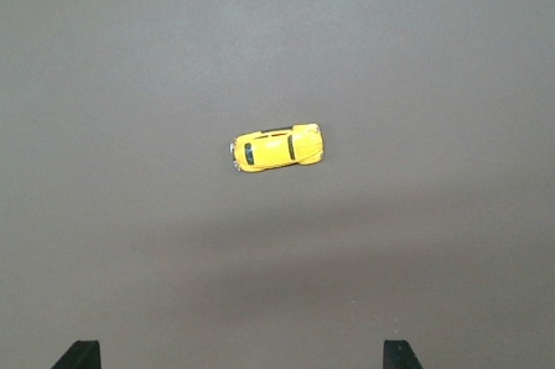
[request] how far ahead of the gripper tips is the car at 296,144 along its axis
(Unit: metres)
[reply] 0.405 metres
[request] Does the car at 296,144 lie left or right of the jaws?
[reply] right
